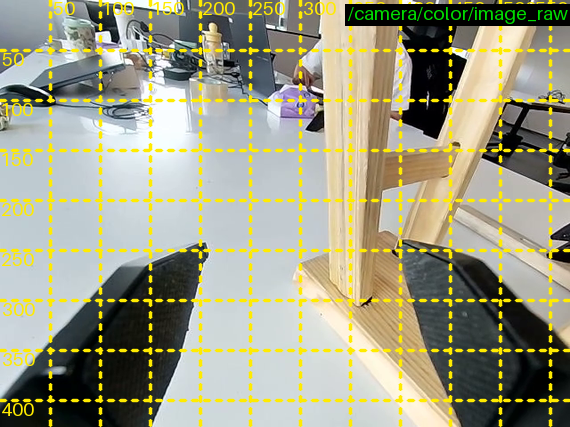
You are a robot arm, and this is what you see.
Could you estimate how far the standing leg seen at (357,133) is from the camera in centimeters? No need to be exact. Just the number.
15
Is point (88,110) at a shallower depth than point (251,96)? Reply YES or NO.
YES
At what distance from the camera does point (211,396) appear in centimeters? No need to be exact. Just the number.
18
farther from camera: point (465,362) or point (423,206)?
point (423,206)
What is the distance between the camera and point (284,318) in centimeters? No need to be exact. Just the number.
24
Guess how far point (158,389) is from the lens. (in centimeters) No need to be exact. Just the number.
7
